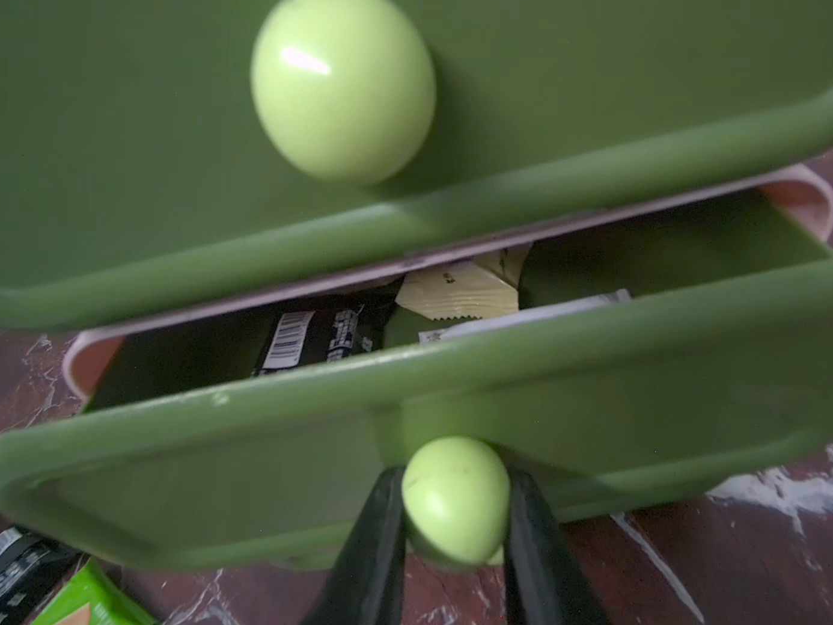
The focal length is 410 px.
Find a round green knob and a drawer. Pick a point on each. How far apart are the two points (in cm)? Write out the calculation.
Round green knob: pixel (343, 67), depth ≈ 5.0 cm
Drawer: pixel (660, 393), depth ≈ 8.6 cm
Difference across the image ≈ 7.6 cm
Depth difference = 8.6 - 5.0 = 3.6 cm
Distance = sqrt(difference across the image^2 + depth difference^2) = sqrt(7.6^2 + 3.6^2) = 8.4 cm
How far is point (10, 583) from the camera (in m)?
0.191
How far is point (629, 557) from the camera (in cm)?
16.7
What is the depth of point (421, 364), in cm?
7.5
